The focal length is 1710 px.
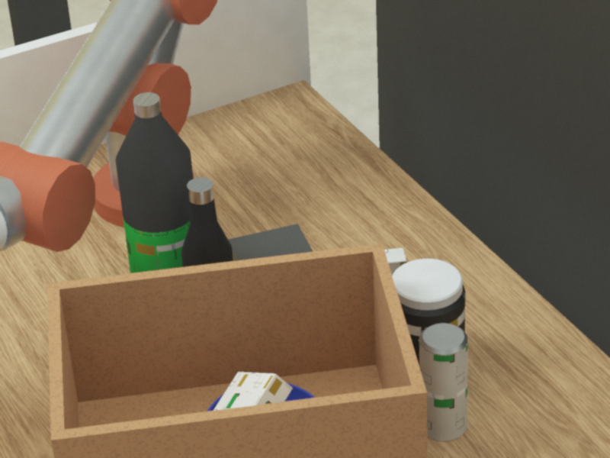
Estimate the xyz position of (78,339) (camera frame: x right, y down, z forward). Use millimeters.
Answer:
(-258, 125, 1947)

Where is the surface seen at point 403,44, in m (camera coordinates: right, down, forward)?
(0.147, -0.275, 2.557)

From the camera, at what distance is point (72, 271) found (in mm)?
2214

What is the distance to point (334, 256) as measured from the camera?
1.930 m

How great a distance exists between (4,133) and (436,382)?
0.808m

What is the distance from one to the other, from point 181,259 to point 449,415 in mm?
380

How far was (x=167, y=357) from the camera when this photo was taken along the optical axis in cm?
198.0

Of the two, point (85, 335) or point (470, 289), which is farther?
point (470, 289)

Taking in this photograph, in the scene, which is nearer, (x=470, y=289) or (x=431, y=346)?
(x=431, y=346)

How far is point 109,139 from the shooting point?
7.384 ft

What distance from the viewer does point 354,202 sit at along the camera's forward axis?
7.579 ft

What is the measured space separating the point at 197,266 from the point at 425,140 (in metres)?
0.754

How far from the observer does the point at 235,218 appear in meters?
2.292

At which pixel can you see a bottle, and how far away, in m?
[153,188], 1.971 m

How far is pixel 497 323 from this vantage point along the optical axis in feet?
6.850

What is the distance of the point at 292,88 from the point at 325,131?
0.133 metres

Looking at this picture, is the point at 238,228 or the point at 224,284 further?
the point at 238,228

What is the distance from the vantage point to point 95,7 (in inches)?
179.26
